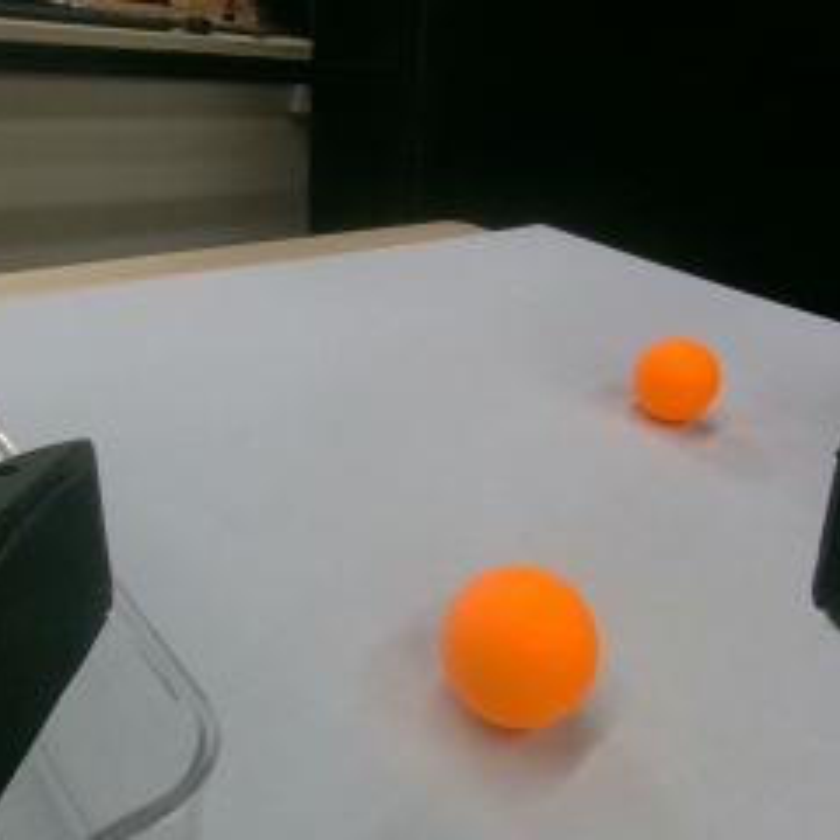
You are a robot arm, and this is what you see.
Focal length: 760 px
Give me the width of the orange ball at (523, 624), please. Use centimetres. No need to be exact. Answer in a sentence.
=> It measures about 4cm.
